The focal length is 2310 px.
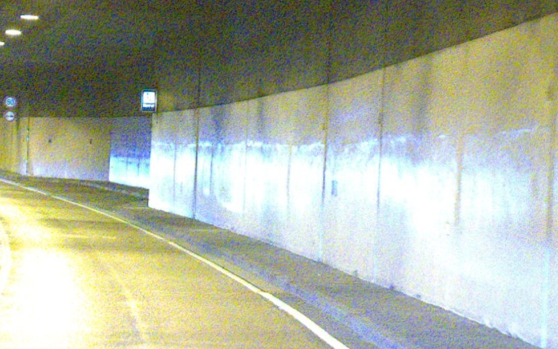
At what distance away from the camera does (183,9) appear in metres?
55.4

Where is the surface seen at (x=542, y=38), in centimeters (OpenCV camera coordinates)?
(220, -113, 1936)

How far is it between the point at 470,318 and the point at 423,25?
6.87m

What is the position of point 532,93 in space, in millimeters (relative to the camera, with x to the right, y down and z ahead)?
(2162, -688, 19813)

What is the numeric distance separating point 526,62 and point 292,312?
406cm

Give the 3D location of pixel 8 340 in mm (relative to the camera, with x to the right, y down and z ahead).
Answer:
(-2232, 1363, 18980)

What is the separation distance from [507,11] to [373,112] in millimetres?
10027

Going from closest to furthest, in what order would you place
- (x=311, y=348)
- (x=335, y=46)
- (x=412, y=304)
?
(x=311, y=348) < (x=412, y=304) < (x=335, y=46)

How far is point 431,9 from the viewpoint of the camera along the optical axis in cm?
2619

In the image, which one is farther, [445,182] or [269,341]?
[445,182]

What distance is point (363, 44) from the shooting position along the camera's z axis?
1288 inches

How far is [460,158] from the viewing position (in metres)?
23.8

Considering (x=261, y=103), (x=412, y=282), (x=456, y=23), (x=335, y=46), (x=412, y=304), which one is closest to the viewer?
(x=412, y=304)

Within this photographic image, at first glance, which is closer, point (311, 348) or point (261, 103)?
point (311, 348)

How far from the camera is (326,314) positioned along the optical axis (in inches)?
886

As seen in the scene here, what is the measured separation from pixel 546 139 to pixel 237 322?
371 cm

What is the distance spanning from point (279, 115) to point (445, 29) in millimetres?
17263

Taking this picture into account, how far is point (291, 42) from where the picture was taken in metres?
41.1

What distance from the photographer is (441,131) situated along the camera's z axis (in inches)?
993

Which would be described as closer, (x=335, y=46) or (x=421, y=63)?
(x=421, y=63)

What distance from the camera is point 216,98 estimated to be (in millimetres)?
54406

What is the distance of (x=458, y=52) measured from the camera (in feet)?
78.8

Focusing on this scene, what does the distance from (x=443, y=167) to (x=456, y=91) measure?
0.92 meters
